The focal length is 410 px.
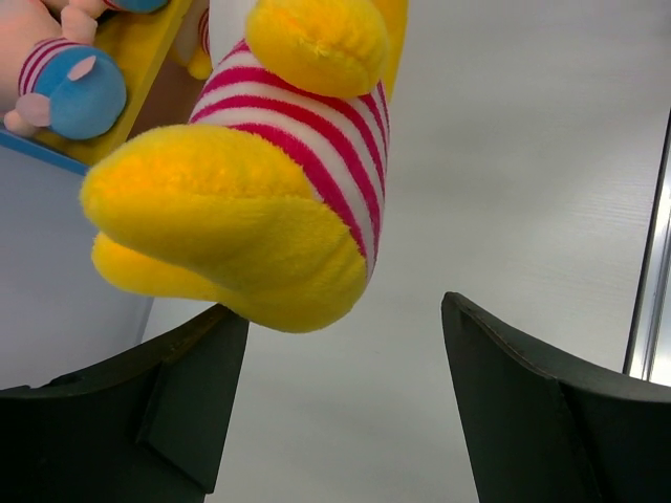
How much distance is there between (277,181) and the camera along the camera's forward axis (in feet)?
0.270

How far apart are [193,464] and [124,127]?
0.425 metres

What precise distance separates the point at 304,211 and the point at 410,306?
18.62 inches

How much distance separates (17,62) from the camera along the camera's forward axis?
380 mm

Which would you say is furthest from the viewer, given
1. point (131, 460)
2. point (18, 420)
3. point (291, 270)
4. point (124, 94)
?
point (124, 94)

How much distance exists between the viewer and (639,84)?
0.485 meters

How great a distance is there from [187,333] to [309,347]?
0.499 metres

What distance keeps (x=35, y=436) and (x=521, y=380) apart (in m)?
0.081

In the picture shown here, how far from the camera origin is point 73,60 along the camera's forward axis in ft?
1.209

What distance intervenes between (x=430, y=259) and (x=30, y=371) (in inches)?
23.69

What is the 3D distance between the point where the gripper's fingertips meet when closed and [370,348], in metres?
0.421

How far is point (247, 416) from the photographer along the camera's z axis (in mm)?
607

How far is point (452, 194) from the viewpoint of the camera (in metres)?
0.551

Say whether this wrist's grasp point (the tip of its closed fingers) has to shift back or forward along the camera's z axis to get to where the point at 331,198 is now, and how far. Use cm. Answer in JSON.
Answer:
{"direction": "back", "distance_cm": 5.5}

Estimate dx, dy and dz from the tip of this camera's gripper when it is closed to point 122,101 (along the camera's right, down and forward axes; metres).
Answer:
(-0.223, -0.173, 0.263)

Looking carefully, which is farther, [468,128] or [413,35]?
[413,35]

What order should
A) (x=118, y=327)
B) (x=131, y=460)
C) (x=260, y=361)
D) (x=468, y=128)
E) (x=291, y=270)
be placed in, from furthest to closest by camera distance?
(x=118, y=327)
(x=260, y=361)
(x=468, y=128)
(x=291, y=270)
(x=131, y=460)

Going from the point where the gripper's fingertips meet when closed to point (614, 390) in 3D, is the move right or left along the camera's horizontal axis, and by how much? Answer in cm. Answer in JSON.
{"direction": "right", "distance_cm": 4.2}

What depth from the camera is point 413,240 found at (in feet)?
1.834

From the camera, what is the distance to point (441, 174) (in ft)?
1.842

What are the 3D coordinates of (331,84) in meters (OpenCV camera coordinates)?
(-0.002, -0.042, 0.102)

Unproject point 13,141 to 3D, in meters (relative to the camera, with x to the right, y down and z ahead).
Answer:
(-0.287, -0.096, 0.354)

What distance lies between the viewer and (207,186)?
73 mm

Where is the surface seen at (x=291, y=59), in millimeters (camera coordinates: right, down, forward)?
(-12, -46, 97)

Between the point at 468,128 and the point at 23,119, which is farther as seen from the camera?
the point at 468,128

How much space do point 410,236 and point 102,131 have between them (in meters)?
0.383

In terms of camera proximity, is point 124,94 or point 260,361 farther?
point 260,361
